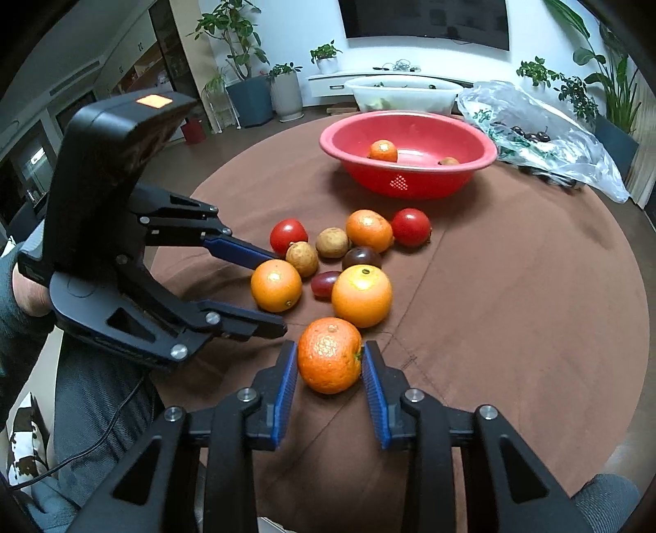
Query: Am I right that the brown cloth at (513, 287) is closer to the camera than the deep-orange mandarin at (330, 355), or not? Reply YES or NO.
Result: NO
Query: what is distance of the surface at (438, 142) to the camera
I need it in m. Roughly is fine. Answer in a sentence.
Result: The surface at (438, 142) has a depth from the camera of 0.27 m.
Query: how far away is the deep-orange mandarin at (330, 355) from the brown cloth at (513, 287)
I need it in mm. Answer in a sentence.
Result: The straight-line distance between the brown cloth at (513, 287) and the deep-orange mandarin at (330, 355) is 153 mm.
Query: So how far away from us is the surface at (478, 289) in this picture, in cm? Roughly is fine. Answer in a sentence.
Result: The surface at (478, 289) has a depth from the camera of 16 cm.
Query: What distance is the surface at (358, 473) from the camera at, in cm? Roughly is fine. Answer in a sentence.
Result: The z-distance from the camera to the surface at (358, 473) is 11 cm.
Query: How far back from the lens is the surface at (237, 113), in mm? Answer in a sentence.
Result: The distance from the camera to the surface at (237, 113) is 2051 mm.
